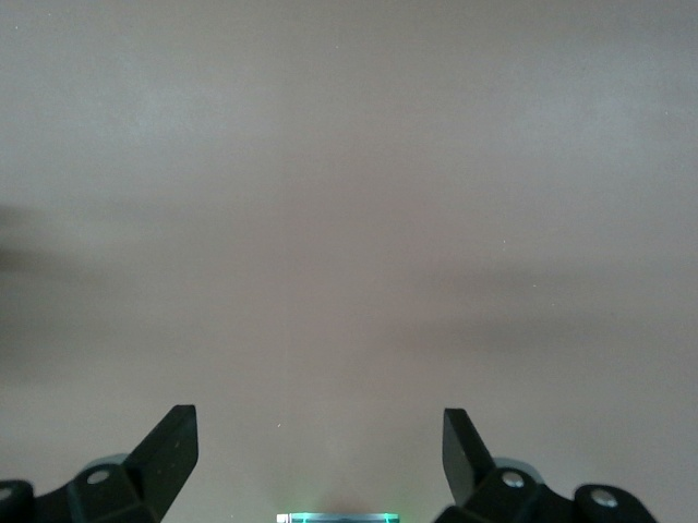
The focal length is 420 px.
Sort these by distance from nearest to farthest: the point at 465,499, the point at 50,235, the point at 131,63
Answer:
the point at 465,499, the point at 131,63, the point at 50,235

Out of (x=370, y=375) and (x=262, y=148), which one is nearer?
(x=262, y=148)

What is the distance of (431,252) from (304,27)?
33.2cm

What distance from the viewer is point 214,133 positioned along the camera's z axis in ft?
1.79

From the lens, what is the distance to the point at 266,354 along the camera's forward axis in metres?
0.61

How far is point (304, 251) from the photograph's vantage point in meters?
0.58

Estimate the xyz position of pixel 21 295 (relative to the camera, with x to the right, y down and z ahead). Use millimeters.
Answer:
(-463, 46, 586)

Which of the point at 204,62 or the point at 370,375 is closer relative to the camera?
the point at 204,62

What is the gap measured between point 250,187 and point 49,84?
0.28m

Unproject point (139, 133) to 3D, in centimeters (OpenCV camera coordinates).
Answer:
(-27.7, -16.9, 54.5)

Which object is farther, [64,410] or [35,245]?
[64,410]

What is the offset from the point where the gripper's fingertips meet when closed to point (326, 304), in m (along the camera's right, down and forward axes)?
(-0.025, -0.001, 0.433)

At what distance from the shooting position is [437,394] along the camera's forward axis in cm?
62.9

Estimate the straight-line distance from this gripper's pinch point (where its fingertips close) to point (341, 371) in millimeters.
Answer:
465

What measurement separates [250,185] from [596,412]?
611 millimetres

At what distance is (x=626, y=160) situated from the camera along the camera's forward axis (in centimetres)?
56.5

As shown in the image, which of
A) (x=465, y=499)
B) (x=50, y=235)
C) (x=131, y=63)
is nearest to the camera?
(x=465, y=499)

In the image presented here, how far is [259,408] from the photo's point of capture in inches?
24.73

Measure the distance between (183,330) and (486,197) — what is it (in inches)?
18.23

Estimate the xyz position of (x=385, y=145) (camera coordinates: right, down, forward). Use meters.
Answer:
(0.044, -0.155, 0.554)

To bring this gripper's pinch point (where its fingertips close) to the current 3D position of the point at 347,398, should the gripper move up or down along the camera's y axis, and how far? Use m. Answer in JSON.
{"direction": "down", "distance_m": 0.141}

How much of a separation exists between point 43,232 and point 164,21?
0.32 meters

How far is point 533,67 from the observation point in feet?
1.76

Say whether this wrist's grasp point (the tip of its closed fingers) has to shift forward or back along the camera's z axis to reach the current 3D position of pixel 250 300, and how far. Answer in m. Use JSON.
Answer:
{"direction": "forward", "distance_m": 0.430}

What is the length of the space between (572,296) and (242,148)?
1.647ft

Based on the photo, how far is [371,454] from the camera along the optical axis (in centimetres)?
64.8

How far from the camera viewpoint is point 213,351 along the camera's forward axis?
0.61 m
